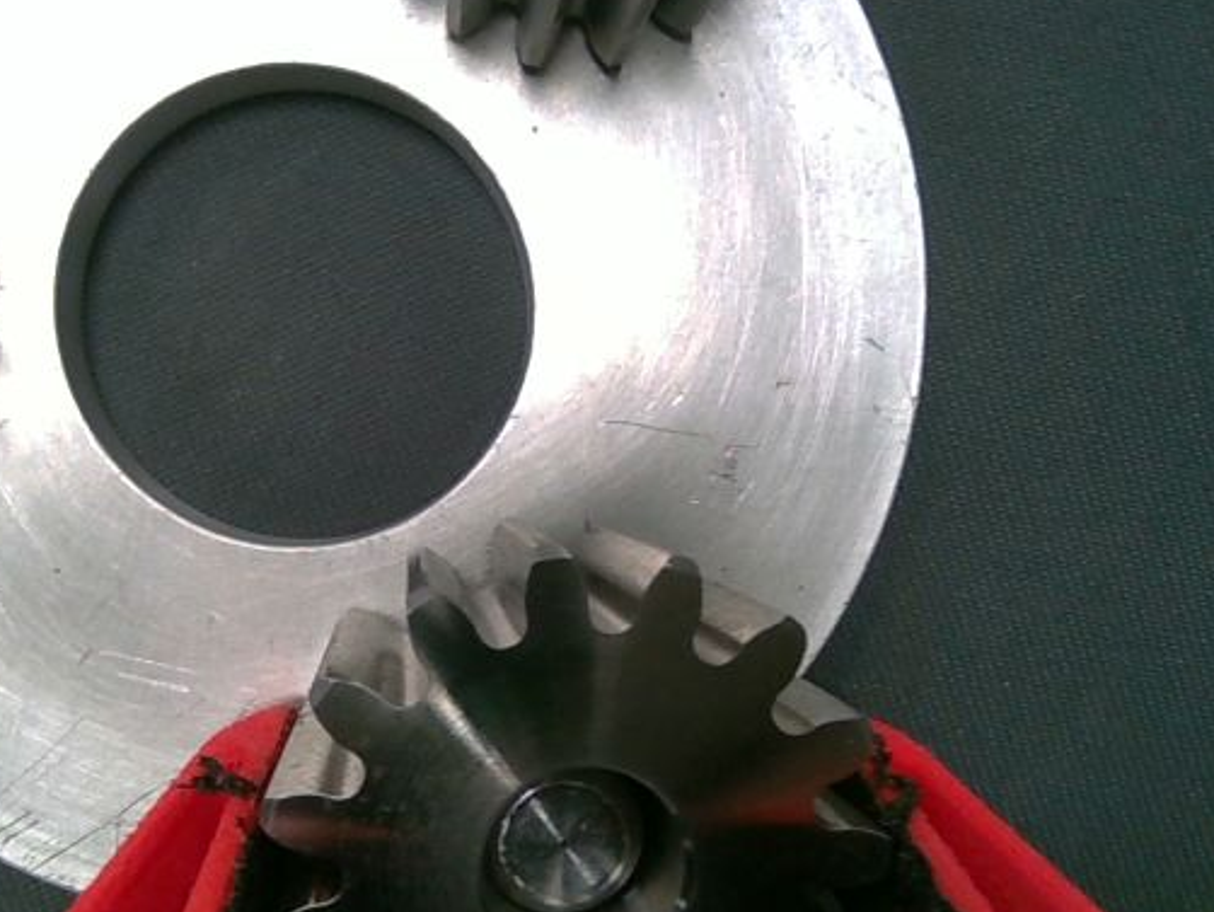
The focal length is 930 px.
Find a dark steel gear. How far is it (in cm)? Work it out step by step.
Pixel: (576, 826)
Opposite edges: (264, 806), (845, 806)
Span in the image = 845 - 264 = 581 px
Physical span ≈ 4.6 cm
Depth = focal length × physical span / span in the image = 930 × 4.6 / 581 = 7.4 cm
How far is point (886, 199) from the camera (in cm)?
10.1
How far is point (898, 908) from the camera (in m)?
0.07
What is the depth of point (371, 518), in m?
0.11
